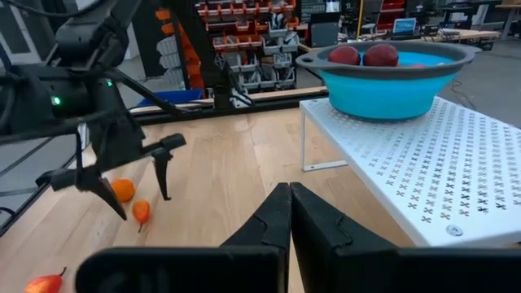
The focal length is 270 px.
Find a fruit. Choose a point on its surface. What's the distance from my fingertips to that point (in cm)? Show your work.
Where the fingertips would meet: at (287, 193), depth: about 10.9 cm
Fruit: at (380, 55), depth: about 36.7 cm
Forward = object depth - fingertip depth = 36.7 - 10.9 = 25.8 cm
Right of the fingertips: about 15.5 cm
Down from the fingertips: about -14.8 cm
Straight-line distance = sqrt(forward^2 + right^2 + down^2) = sqrt(25.8^2 + 15.5^2 + (-14.8)^2) = 33.5 cm
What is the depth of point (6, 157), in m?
2.593
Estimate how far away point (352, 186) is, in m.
0.461
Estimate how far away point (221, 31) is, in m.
2.368
